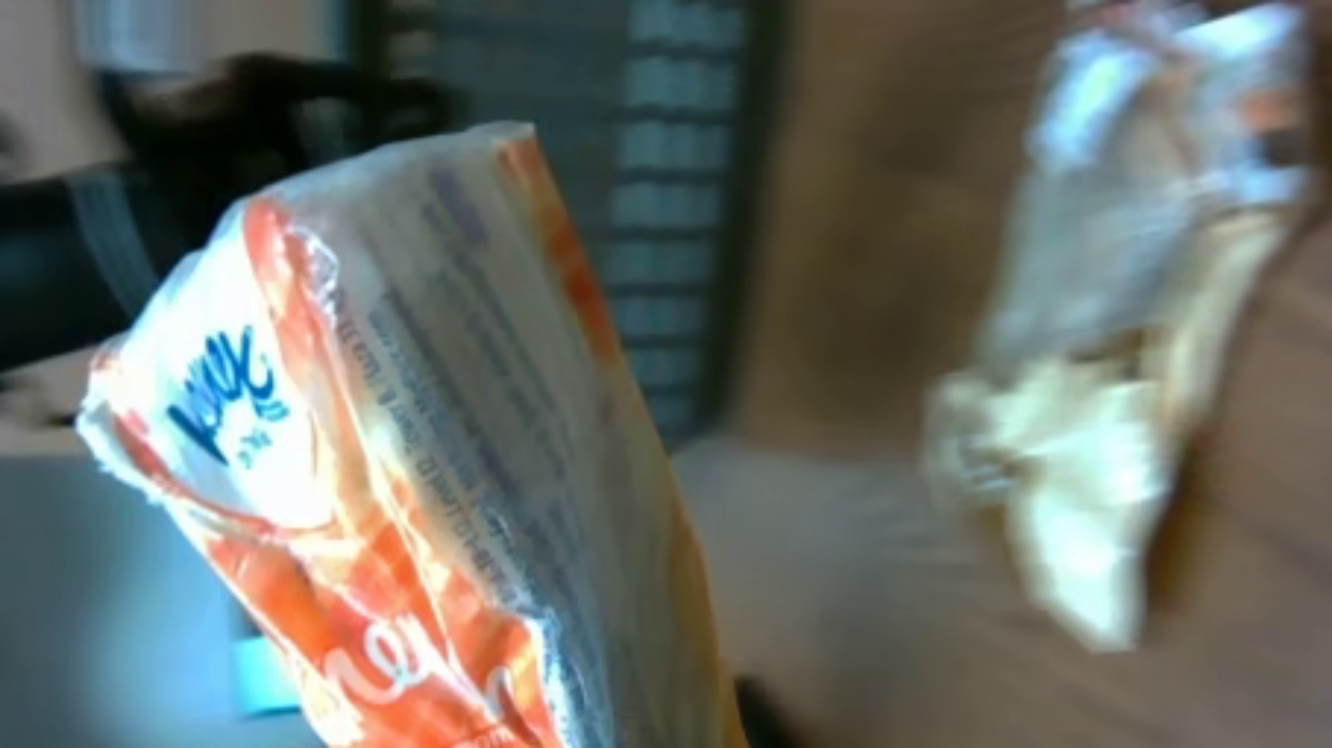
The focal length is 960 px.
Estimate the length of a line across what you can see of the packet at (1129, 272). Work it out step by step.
Real size: about 22.5 cm
Edge pixels: (1022, 576), (1219, 17)
Size in the image = sqrt((1219 - 1022)^2 + (576 - 17)^2) = 593 px
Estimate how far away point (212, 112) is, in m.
0.316
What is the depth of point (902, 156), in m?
0.495
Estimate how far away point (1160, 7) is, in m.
0.315
